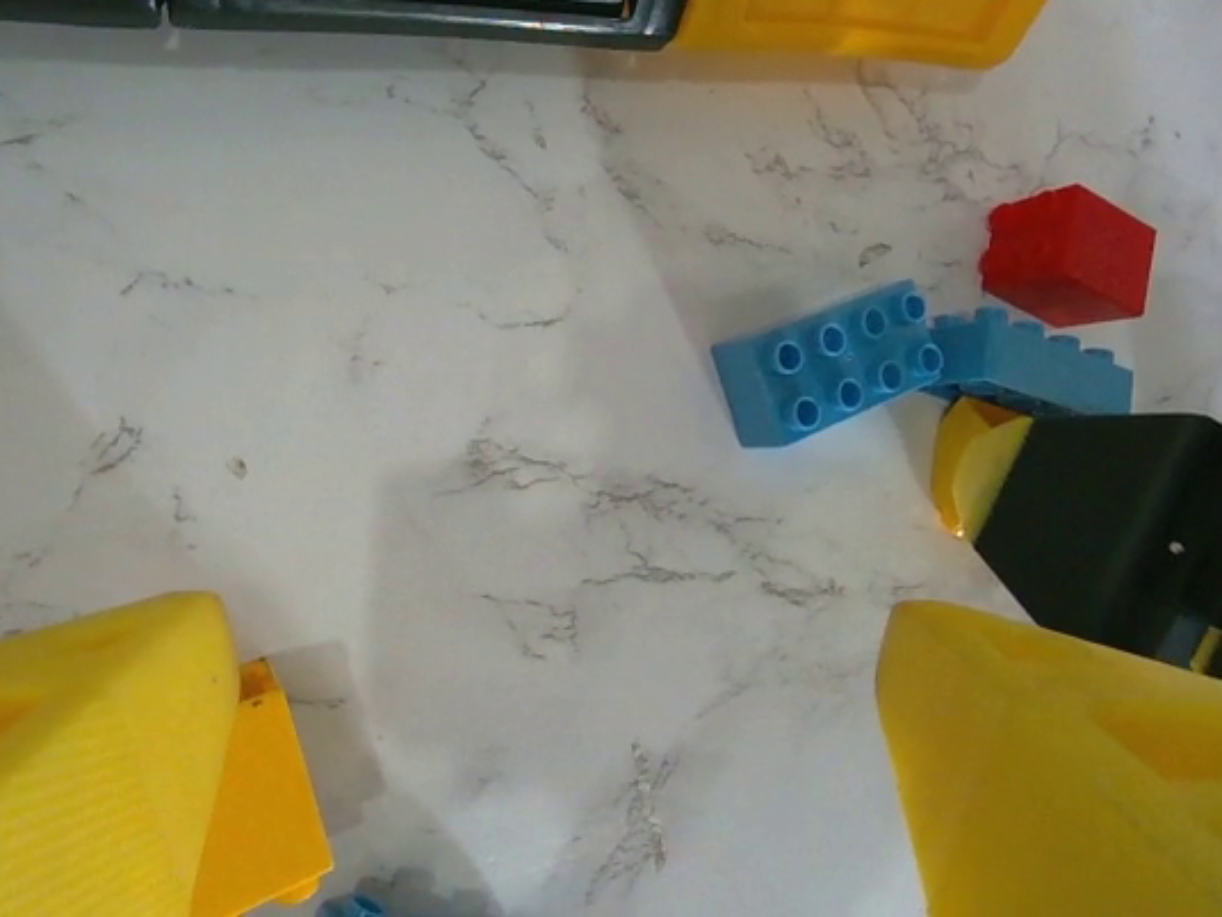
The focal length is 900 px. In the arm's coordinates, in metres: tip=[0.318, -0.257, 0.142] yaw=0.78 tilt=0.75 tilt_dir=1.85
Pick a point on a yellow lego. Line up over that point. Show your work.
Yellow lego: pixel (267, 801)
Spot straight below the gripper: (334, 548)
Gap right in the picture: about -0.017 m
Gap up in the picture: about -0.046 m
Picture right, in the arm's axes = (cos(yaw), sin(yaw)) = (cos(0.78), sin(0.78)) = (0.711, 0.703)
Picture up, in the arm's axes = (-sin(yaw), cos(yaw)) = (-0.703, 0.711)
Move = gap right * picture right + gap up * picture up = -0.017 * (0.711, 0.703) + (-0.046) * (-0.703, 0.711) = (0.020, -0.045) m
Target = tip + move = (0.318, -0.257) + (0.020, -0.045) = (0.338, -0.302) m
Length of the move = sqrt(0.020^2 + (-0.045)^2) = 0.049 m
Lined up already (within 0.02 m)? 0.049 >= 0.02, so no
